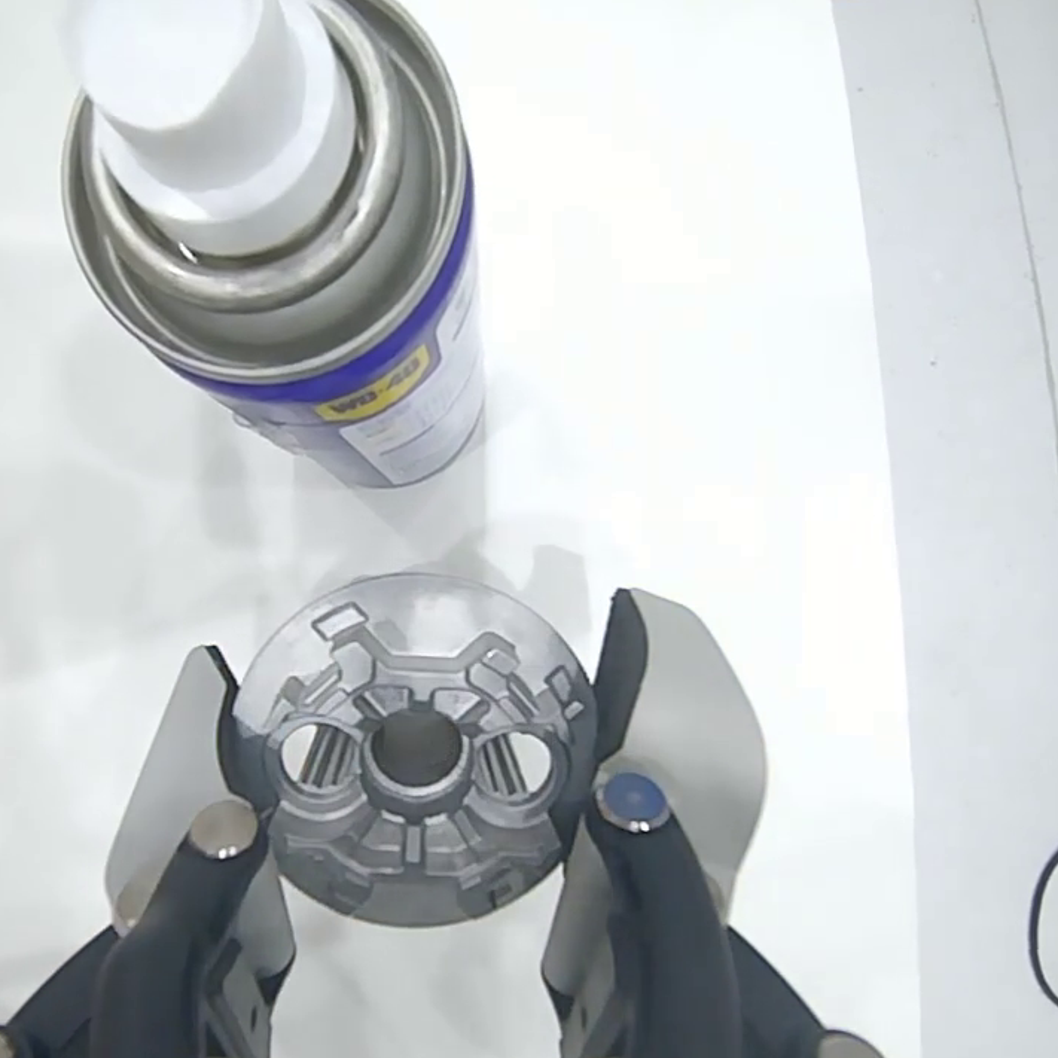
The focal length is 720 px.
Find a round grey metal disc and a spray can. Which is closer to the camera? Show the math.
Round grey metal disc: pixel (472, 777), depth ≈ 10.4 cm
Spray can: pixel (267, 188), depth ≈ 6.3 cm
Depths: 6.3 < 10.4
Answer: spray can
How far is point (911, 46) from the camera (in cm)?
69.6
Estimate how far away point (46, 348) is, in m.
0.17
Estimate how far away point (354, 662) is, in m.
0.10
